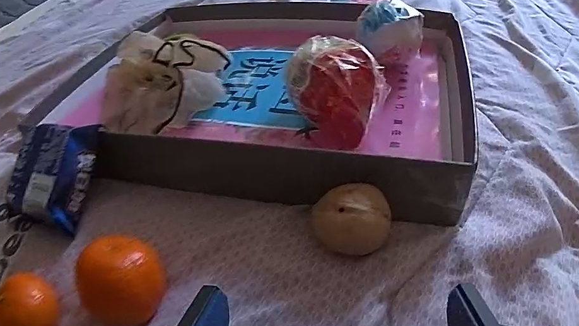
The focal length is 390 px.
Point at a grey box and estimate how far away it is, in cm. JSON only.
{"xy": [282, 172], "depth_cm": 18.2}
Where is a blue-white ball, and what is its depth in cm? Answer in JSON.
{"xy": [389, 26], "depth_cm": 24.6}
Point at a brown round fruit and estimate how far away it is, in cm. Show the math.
Location: (351, 219)
Edge pixels: (309, 220), (391, 220)
Apparent size = 391 - 309 = 82 px
Actual size ~ 3.6 cm
Distance from the camera = focal length * actual size / apparent size = 390 * 3.6 / 82 = 17.1 cm
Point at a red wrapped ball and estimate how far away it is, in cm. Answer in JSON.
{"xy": [339, 102], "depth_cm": 19.9}
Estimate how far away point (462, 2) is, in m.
0.424
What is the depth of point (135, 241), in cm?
14.8
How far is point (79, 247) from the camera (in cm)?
17.0
